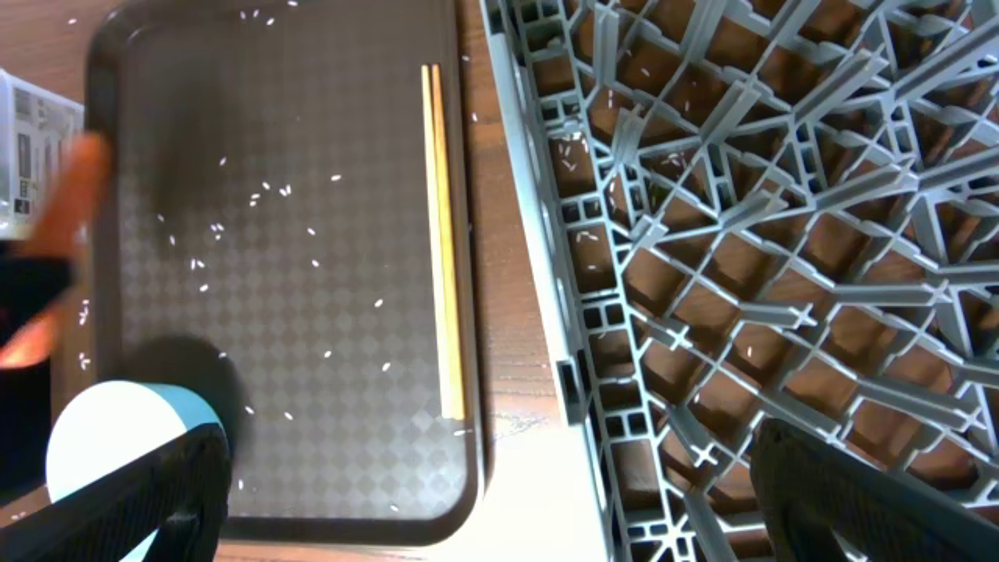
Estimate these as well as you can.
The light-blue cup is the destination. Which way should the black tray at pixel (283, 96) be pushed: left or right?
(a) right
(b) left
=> (b)
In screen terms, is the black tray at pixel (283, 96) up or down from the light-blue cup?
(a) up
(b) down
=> (a)
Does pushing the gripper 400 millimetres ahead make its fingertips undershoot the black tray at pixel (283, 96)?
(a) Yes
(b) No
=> (b)
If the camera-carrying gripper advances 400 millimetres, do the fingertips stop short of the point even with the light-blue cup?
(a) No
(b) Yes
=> (a)
